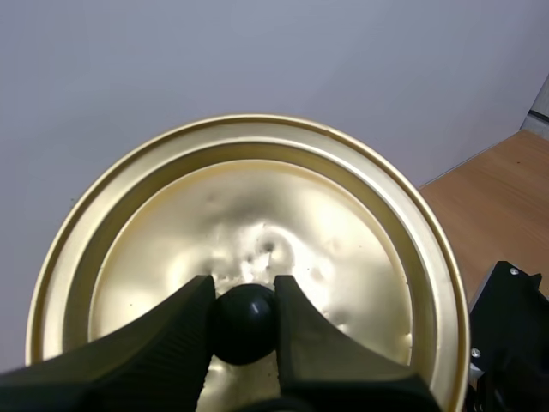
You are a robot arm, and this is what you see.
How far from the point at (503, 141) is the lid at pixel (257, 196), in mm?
roughly 675 millimetres
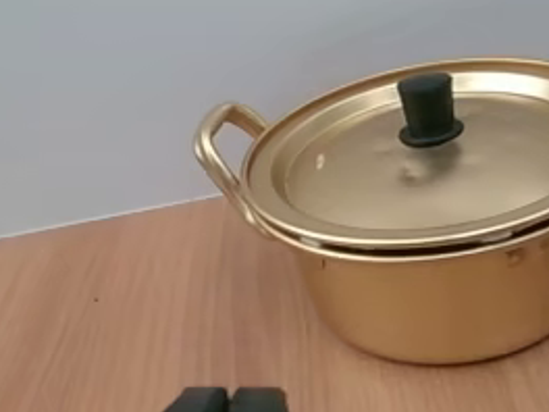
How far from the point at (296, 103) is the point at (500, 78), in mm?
roughly 137 millimetres
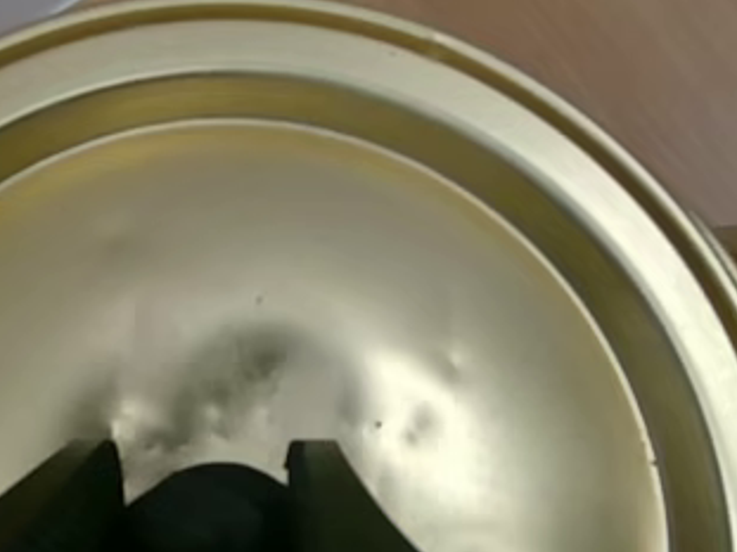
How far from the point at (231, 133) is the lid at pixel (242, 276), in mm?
roughly 23 millimetres
